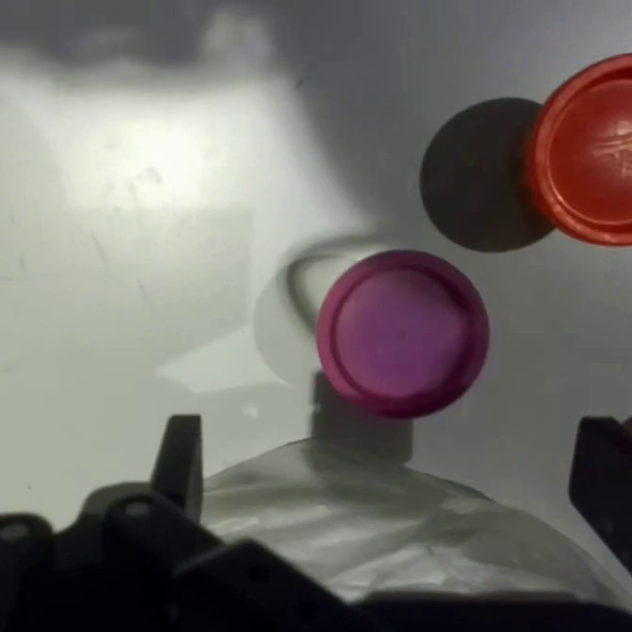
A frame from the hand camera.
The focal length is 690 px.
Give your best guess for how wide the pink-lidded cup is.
About 50 mm
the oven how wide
No oven in view
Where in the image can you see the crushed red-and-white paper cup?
Not in this picture
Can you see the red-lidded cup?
Yes
